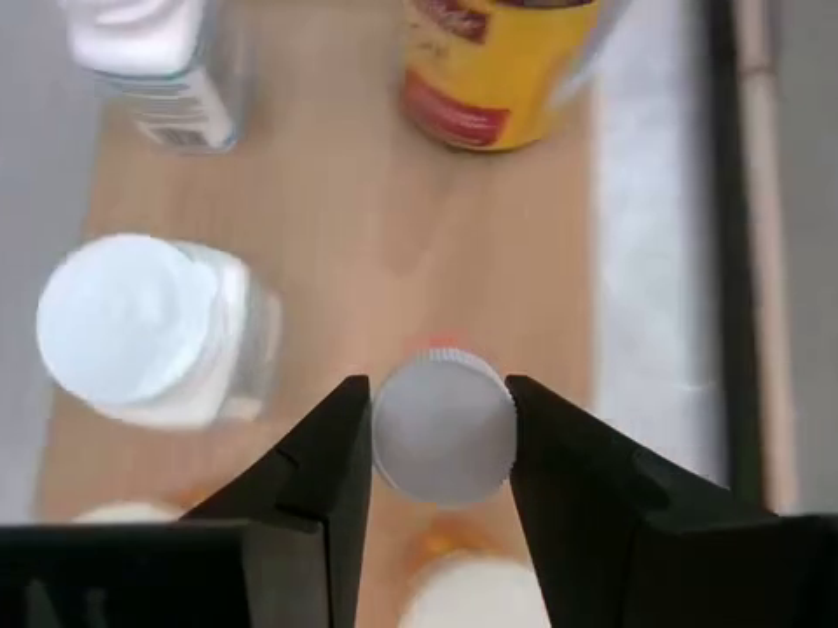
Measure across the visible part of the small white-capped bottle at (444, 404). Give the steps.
Actual span ~ 2.7 cm
Opposite edges: (444, 348), (444, 506)
Span in pixels = 506 - 348 = 158 px
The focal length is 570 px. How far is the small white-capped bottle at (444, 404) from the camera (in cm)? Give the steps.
Distance = focal length * actual span / span in pixels = 570 * 2.7 / 158 = 9.7 cm
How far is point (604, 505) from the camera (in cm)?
6.6
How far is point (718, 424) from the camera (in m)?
0.354
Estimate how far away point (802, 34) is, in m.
0.407
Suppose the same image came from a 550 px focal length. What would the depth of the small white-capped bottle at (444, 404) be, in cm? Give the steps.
Distance = focal length * actual span / span in pixels = 550 * 2.7 / 158 = 9.4 cm
